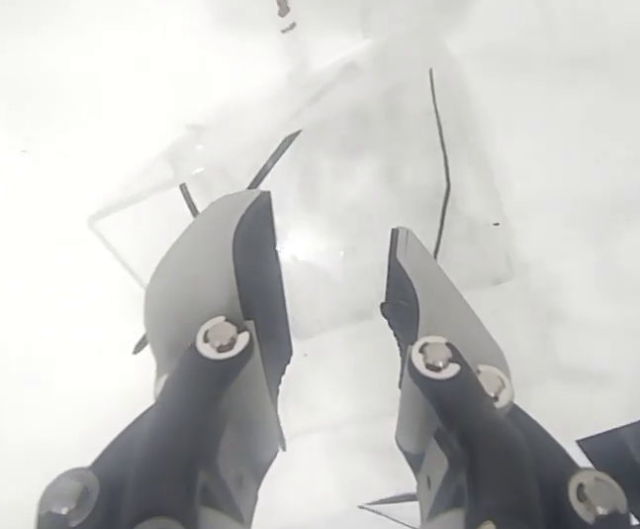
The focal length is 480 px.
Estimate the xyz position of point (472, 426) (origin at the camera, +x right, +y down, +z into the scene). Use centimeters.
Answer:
(2.4, 2.5, 7.4)

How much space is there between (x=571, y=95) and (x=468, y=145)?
30 mm

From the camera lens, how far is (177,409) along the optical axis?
7.6 centimetres

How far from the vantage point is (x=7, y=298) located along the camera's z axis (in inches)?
8.01

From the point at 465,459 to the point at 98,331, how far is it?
181 mm

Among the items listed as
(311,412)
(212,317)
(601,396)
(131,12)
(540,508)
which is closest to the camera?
(540,508)

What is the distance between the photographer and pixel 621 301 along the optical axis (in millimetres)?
160

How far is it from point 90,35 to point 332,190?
8.4 cm

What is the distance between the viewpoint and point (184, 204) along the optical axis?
16.2 centimetres

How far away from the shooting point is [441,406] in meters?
0.077

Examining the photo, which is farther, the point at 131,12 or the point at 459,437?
the point at 131,12

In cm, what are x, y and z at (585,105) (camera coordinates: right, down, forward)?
(7.3, -4.4, 12.4)

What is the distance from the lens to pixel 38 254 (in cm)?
18.6

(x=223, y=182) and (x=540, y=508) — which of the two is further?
(x=223, y=182)

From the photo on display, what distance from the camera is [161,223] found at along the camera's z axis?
168 mm

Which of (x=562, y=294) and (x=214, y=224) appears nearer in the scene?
(x=214, y=224)

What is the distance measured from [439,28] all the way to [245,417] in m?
0.104

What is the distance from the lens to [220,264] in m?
0.095

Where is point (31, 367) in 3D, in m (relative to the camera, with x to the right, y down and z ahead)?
(-0.138, 0.049, 0.229)

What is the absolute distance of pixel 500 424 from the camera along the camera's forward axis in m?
0.075

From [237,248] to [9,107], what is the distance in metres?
0.109

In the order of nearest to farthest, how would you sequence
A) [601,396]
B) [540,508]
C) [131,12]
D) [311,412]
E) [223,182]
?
[540,508] → [131,12] → [223,182] → [601,396] → [311,412]
